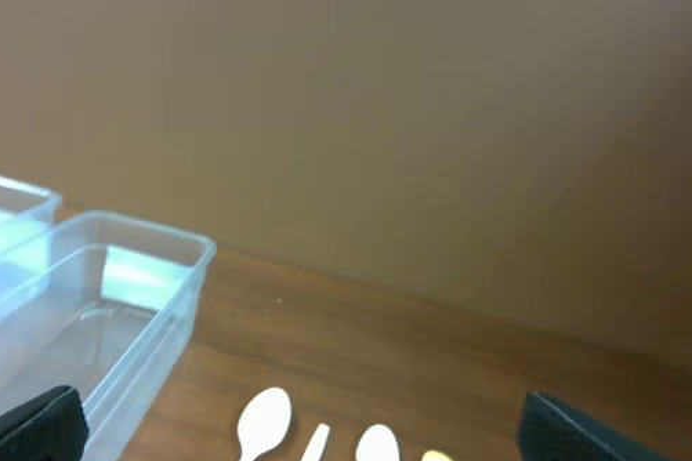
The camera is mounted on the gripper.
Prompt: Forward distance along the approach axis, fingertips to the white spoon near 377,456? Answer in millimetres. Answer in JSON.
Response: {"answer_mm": 173}

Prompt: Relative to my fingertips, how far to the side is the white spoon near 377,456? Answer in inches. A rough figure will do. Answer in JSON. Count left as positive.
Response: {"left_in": -2}

